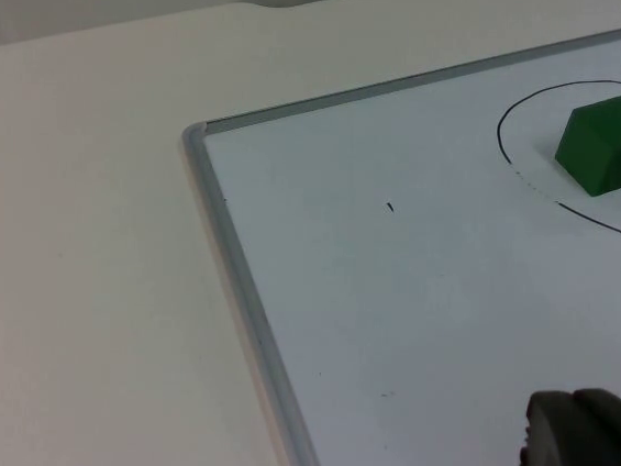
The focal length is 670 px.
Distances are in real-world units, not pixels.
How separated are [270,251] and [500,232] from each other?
0.560 feet

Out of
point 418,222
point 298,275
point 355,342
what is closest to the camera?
point 355,342

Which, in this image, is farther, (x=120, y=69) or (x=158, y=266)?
(x=120, y=69)

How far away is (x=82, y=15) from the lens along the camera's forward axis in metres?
0.701

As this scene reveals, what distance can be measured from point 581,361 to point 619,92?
298mm

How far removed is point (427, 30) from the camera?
27.40 inches

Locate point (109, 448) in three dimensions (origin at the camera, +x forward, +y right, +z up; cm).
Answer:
(39.2, -11.7, -12.6)

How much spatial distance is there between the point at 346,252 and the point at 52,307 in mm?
209

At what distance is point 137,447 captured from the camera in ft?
1.288

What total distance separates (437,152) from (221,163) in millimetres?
180

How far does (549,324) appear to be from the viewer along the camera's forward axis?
17.52 inches

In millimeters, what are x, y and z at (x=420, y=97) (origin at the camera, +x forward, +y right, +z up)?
(615, 99, 122)

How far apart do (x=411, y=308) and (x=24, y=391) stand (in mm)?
253

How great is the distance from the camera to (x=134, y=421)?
1.326ft

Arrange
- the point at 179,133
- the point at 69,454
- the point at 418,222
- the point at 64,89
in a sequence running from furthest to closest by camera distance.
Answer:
the point at 64,89
the point at 179,133
the point at 418,222
the point at 69,454

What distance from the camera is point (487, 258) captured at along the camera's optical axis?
0.485 metres

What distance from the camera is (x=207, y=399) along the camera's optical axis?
1.356 feet

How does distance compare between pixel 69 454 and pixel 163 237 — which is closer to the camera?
pixel 69 454

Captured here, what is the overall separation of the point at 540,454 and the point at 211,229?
0.418 metres

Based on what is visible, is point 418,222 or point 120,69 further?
point 120,69

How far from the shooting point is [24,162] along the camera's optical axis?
22.28 inches

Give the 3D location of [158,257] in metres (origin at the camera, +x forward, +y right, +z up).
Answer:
(0.492, -0.111, -0.018)

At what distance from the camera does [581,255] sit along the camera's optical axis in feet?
1.591
